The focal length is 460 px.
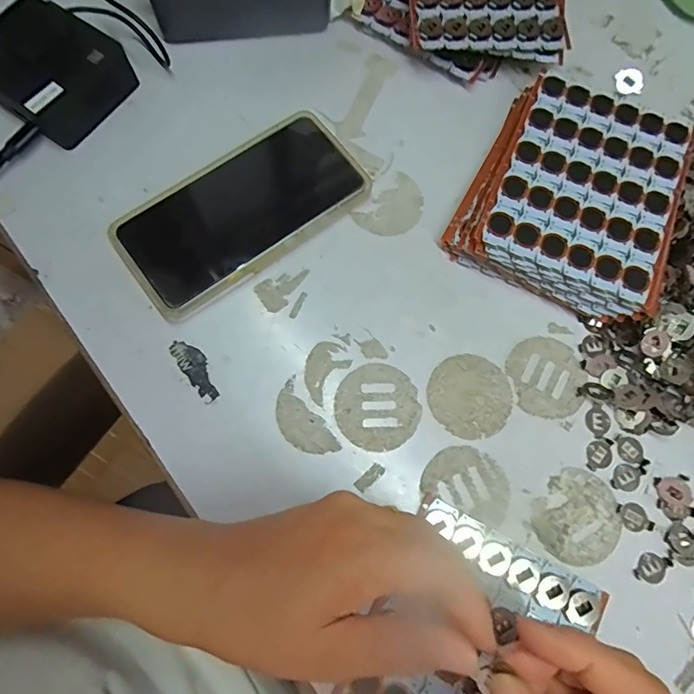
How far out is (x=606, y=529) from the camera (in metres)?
0.275

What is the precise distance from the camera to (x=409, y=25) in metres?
0.347

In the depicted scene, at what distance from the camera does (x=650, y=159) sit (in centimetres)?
31.6

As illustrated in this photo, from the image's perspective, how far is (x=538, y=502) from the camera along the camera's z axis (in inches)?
10.97

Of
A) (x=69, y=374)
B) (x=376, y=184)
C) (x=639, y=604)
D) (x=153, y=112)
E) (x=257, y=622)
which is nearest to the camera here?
(x=257, y=622)

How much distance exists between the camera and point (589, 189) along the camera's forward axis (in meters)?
0.307

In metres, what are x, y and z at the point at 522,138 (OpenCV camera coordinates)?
(0.120, -0.144, 0.314)

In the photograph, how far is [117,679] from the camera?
0.272 metres

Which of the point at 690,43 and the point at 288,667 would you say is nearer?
the point at 288,667

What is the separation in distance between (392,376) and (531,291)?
0.369 feet

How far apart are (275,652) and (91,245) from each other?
38.6cm

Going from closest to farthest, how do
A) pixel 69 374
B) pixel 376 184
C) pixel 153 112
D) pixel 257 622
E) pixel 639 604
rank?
pixel 257 622 < pixel 639 604 < pixel 376 184 < pixel 153 112 < pixel 69 374

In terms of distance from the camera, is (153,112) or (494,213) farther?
(153,112)

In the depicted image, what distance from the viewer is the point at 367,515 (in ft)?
0.647

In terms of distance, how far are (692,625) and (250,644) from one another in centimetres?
25.4

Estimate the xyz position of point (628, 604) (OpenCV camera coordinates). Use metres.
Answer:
(0.163, 0.149, 0.265)

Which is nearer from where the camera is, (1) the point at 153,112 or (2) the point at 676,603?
(2) the point at 676,603

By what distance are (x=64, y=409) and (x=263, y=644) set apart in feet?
2.249

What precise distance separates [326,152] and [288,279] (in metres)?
0.097

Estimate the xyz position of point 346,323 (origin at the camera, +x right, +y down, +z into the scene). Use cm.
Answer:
(0.0, -1.5, 30.5)

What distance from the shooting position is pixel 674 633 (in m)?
0.262

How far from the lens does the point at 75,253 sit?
42.0cm

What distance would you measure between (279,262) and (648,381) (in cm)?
25.5
